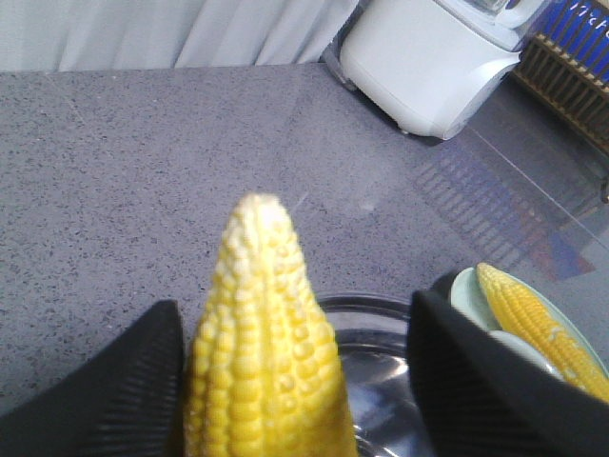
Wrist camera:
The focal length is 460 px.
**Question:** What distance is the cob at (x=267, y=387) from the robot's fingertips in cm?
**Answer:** I'd put it at 2.5 cm.

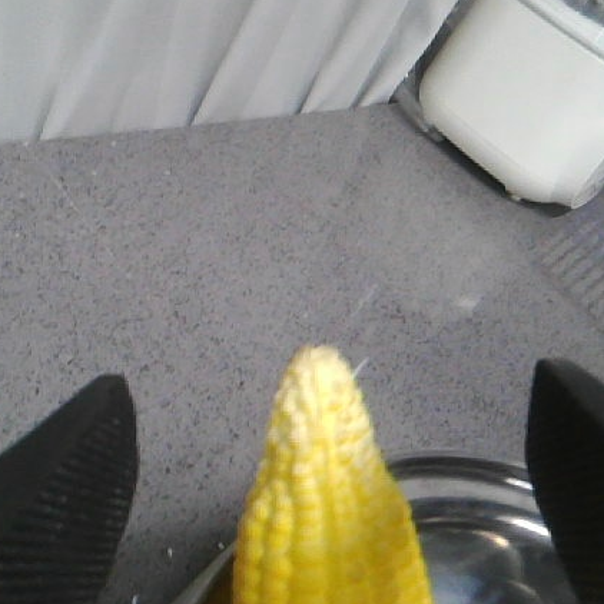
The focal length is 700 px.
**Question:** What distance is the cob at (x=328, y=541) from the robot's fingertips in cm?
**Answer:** I'd put it at 3.0 cm.

